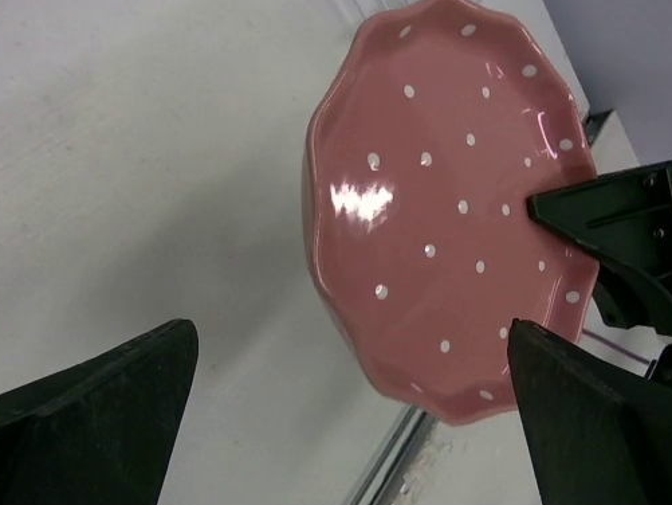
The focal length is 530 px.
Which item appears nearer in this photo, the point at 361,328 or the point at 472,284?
the point at 361,328

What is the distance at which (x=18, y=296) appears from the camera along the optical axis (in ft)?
0.990

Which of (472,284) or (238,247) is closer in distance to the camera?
(472,284)

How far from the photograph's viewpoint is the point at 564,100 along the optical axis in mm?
281

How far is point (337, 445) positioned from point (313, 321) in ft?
0.335

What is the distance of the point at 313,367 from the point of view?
1.355ft

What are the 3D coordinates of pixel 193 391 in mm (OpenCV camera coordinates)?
(-95, 93, 354)

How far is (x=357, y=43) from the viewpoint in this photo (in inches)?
8.12

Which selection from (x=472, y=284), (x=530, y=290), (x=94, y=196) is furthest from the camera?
(x=94, y=196)

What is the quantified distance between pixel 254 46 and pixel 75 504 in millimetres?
384

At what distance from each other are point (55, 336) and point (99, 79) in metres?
0.161

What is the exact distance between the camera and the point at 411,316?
22.8 cm

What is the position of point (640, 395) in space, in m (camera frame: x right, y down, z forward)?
(0.052, 0.024, 0.085)

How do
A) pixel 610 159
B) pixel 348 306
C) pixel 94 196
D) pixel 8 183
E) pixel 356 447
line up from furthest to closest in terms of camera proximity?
pixel 610 159 → pixel 356 447 → pixel 94 196 → pixel 8 183 → pixel 348 306

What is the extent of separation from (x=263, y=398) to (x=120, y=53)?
0.831 feet

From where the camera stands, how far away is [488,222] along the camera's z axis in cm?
26.1

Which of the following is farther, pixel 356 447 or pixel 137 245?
pixel 356 447

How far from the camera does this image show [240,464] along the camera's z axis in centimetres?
36.7

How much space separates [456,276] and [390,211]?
0.048 meters

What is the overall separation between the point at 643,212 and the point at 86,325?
0.327 m

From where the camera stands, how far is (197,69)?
0.386 m

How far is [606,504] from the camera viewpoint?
0.277 feet

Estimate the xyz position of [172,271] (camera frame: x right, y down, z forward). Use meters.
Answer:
(-0.108, 0.013, 0.356)
